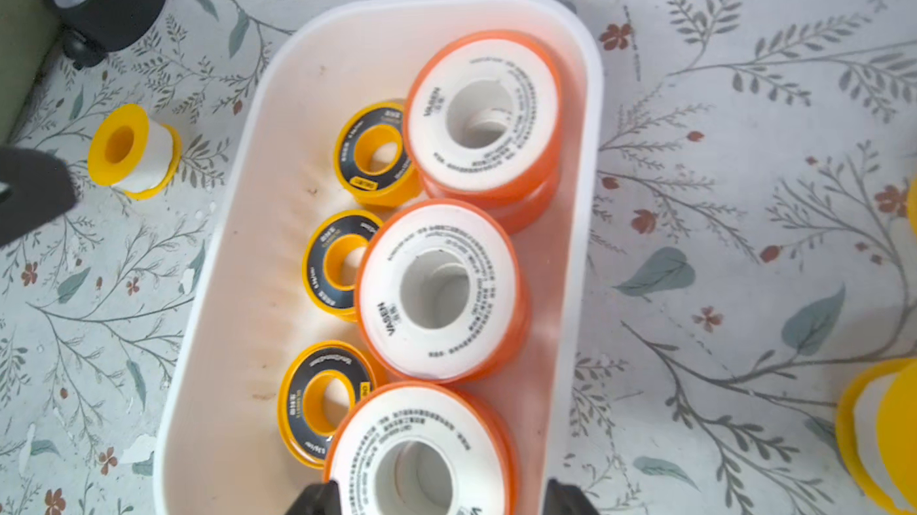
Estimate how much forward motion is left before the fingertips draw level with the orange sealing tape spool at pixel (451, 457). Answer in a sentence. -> Depth-wise, along the approach, the orange sealing tape spool at pixel (451, 457) lies in front of the fingers by 5.3 centimeters.
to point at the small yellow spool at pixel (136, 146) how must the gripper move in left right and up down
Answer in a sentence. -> For the TCP to aim directly at the small yellow spool at pixel (136, 146), the required in-plane correction is 21.1 centimeters to the left and 1.9 centimeters up.
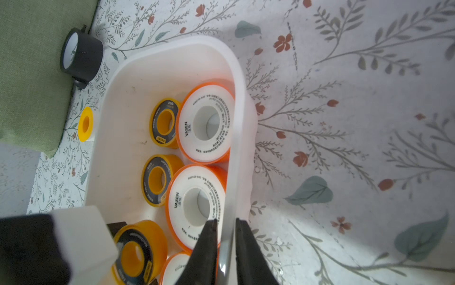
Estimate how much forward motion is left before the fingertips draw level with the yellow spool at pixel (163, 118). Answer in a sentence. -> Depth-wise, along the approach, the yellow spool at pixel (163, 118) lies in front of the fingers by 11.5 centimeters.
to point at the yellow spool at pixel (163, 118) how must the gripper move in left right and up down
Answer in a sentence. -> For the TCP to aim directly at the yellow spool at pixel (163, 118), the required in-plane correction is 7.4 centimeters to the left and 2.5 centimeters up.
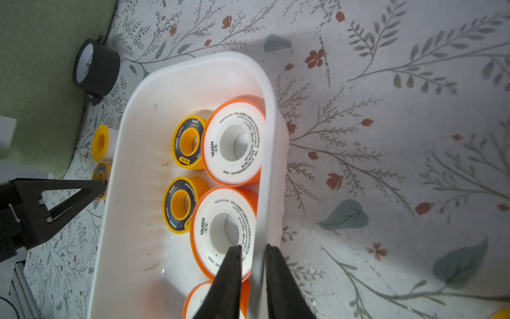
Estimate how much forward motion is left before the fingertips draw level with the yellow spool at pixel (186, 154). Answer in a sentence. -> Depth-wise, along the approach, the yellow spool at pixel (186, 154) lies in front of the fingers by 10.0 centimeters.
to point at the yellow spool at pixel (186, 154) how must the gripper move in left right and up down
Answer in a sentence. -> For the TCP to aim directly at the yellow spool at pixel (186, 154), the required in-plane correction is 6.8 centimeters to the left and 0.8 centimeters up.
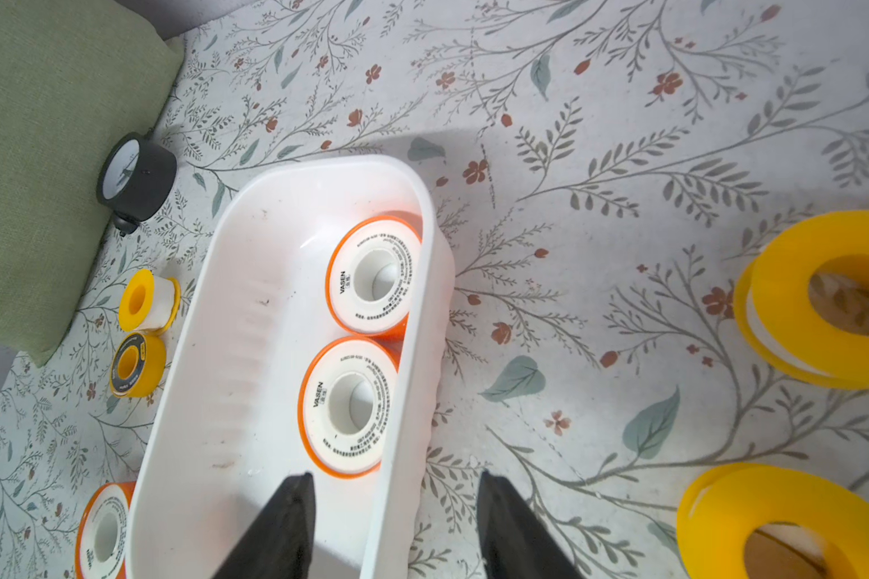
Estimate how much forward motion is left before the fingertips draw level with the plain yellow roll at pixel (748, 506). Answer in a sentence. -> Depth-wise, along the approach, the plain yellow roll at pixel (748, 506) lies in front of the fingers by 2.2 centimeters.
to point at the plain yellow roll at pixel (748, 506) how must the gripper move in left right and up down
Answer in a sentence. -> For the TCP to aim directly at the plain yellow roll at pixel (748, 506), the required in-plane correction is 12.1 centimeters to the right and 3.3 centimeters down.
